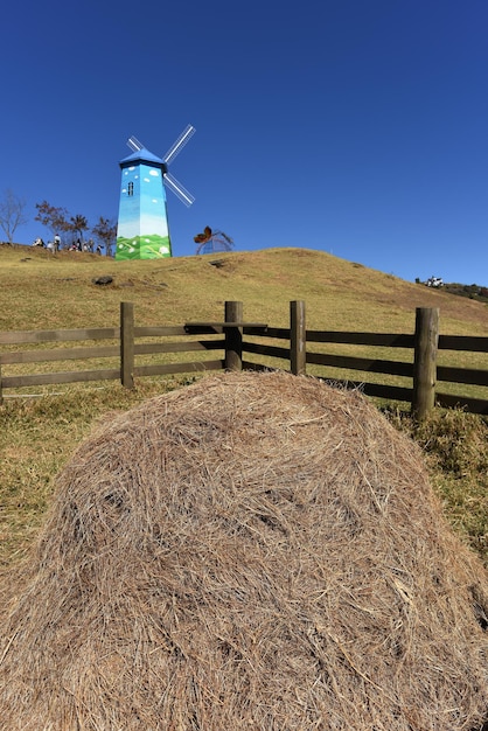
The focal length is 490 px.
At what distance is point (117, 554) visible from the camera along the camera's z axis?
204 centimetres

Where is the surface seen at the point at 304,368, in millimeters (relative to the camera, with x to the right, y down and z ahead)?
(925, 45, 7469)

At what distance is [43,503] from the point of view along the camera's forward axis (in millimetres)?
4242

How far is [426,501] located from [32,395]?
671cm

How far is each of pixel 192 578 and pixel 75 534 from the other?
670 mm

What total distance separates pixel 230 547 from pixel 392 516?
2.59ft

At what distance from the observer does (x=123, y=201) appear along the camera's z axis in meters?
39.1

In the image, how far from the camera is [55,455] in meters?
5.43

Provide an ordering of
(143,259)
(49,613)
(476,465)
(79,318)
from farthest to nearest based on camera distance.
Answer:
(143,259) → (79,318) → (476,465) → (49,613)

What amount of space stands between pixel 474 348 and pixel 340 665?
173 inches

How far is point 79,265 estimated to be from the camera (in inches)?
1249

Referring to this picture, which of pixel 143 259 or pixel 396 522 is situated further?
pixel 143 259

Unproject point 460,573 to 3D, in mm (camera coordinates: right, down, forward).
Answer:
(1110, 1069, 2490)

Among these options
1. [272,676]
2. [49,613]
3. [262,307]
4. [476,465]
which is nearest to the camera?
[272,676]

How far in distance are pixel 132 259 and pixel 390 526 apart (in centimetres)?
3879

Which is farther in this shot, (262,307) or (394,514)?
(262,307)

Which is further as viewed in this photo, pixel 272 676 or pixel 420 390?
pixel 420 390

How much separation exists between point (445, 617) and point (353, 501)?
660 mm

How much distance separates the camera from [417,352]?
5738 millimetres

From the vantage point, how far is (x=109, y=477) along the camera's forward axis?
7.49 feet

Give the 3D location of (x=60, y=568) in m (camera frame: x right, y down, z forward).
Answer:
(-0.84, 0.93, 2.22)

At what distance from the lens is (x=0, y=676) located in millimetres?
2068

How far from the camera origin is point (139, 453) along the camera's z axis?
2312 mm
